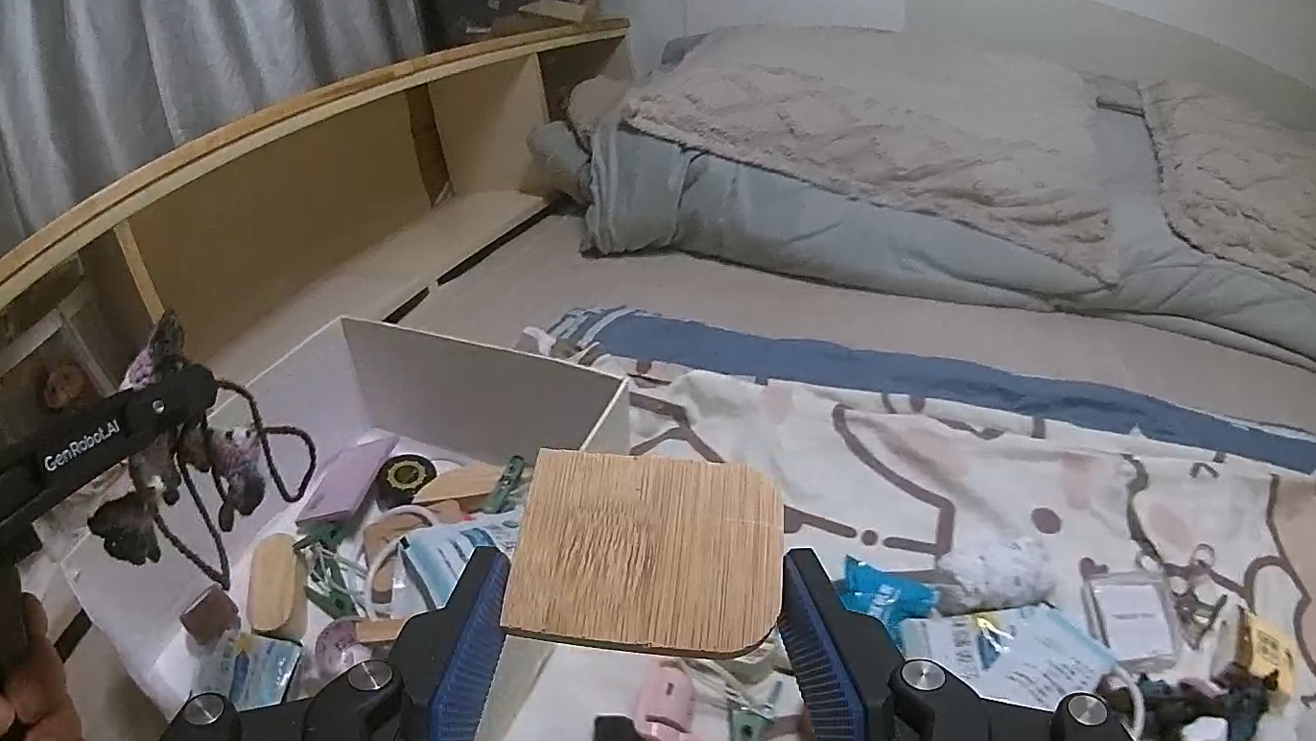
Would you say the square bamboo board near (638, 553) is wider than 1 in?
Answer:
yes
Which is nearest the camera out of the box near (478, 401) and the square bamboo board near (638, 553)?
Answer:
the square bamboo board
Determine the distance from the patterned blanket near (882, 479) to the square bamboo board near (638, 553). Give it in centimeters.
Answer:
35.0 cm
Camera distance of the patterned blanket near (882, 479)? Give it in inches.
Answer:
16.3 in
